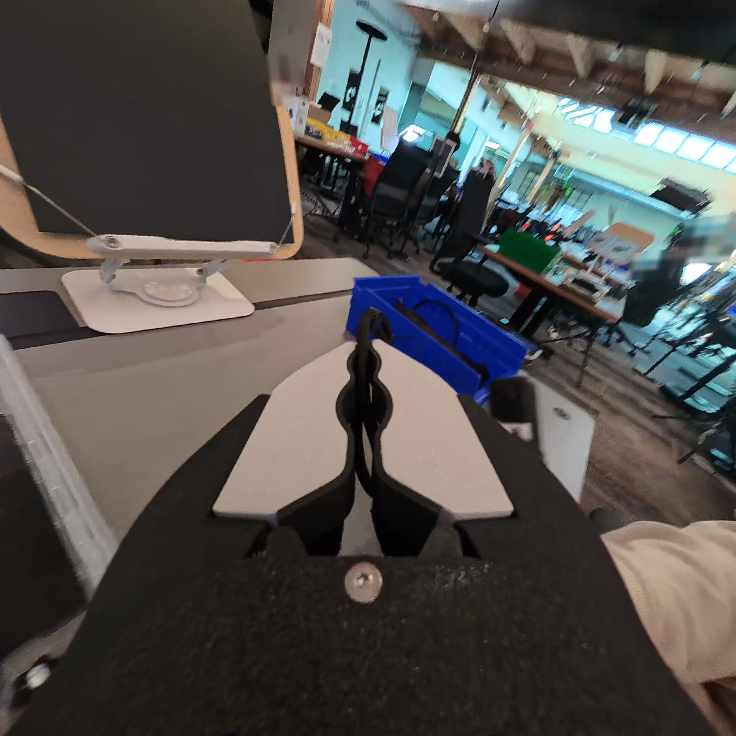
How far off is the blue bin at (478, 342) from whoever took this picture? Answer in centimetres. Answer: Roughly 63.0 cm.
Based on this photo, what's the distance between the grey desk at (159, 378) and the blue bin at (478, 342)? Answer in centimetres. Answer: Roughly 54.4 cm.
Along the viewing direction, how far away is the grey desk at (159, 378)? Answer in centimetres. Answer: Roughly 36.9 cm.
